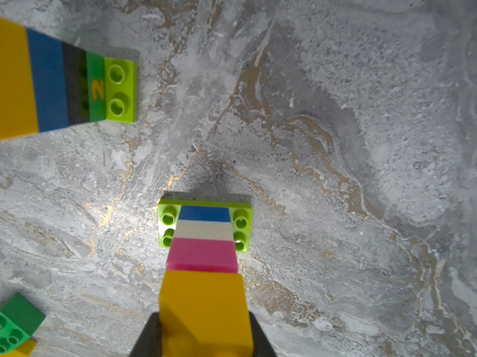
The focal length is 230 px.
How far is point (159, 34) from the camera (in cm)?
13.2
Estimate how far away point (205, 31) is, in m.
0.131
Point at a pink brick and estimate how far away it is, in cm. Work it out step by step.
Location: (199, 255)
Edge pixels: (169, 253), (236, 256)
Apparent span = sqrt((236 - 169)**2 + (256 - 253)**2) = 67 px
True span ~ 3.1 cm
Depth = focal length * true span / apparent span = 230 * 3.1 / 67 = 10.6 cm
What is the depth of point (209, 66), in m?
0.136
